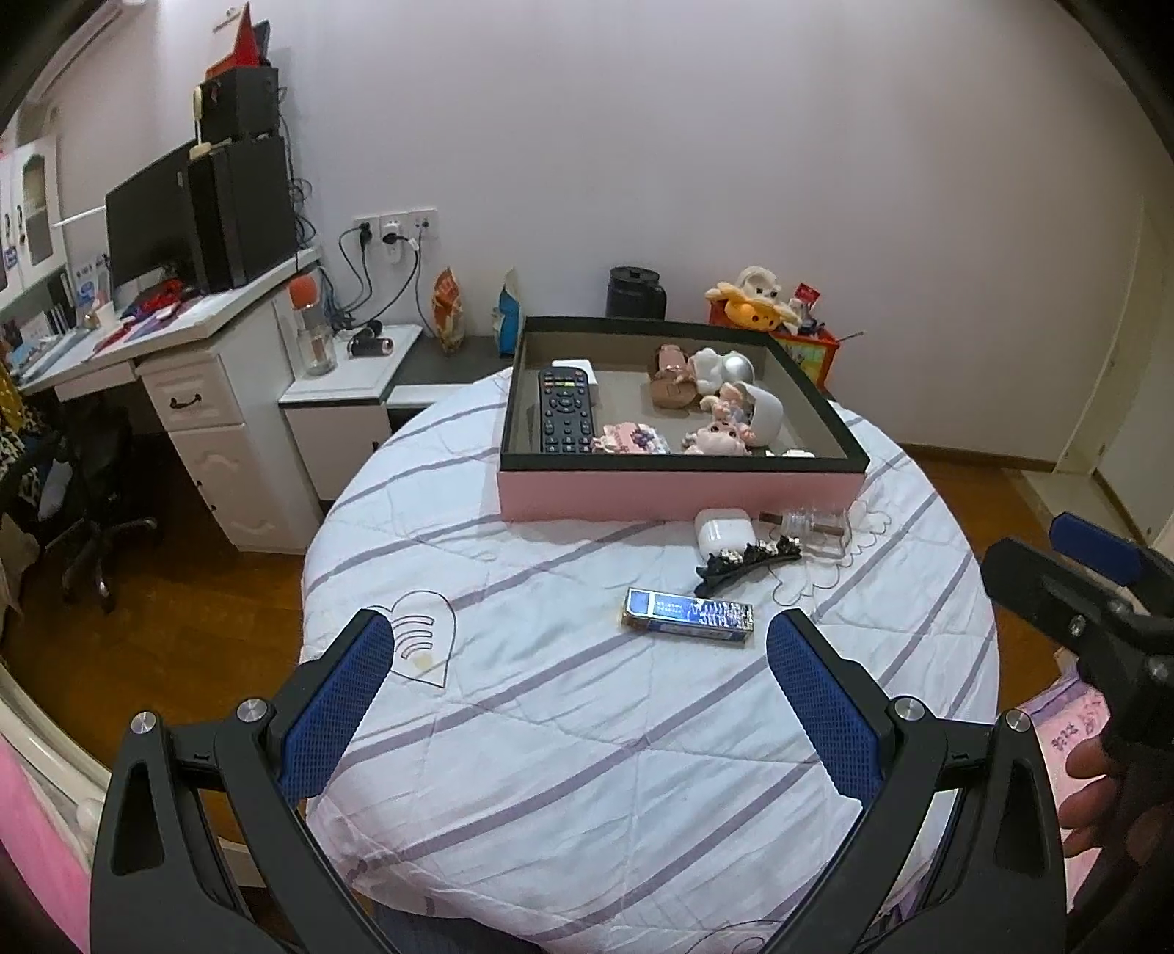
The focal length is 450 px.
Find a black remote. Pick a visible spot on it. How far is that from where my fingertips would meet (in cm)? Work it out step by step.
Where the fingertips would meet: pixel (575, 600), depth ≈ 13.1 cm
Black remote: pixel (564, 402), depth ≈ 37.3 cm
Ahead = object depth - fingertip depth = 37.3 - 13.1 = 24.2 cm
Right of the fingertips ≈ -0.9 cm
Down from the fingertips ≈ -10.1 cm
Total distance = √(ahead² + right² + down²) = √(24.2² + (-0.9)² + (-10.1)²) = 26.2 cm
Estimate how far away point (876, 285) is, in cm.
112.1
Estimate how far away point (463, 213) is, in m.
1.021
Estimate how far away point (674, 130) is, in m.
0.875
